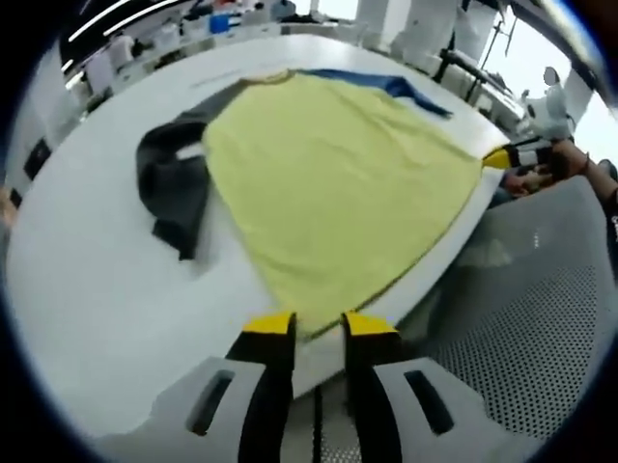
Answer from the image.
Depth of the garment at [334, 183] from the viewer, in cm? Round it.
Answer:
roughly 19 cm
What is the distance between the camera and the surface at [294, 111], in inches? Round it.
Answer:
roughly 10 in
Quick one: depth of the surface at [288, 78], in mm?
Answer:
roughly 326 mm
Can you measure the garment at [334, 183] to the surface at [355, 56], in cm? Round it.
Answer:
roughly 66 cm
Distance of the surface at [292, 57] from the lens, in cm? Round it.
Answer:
roughly 45 cm
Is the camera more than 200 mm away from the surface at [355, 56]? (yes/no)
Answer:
yes
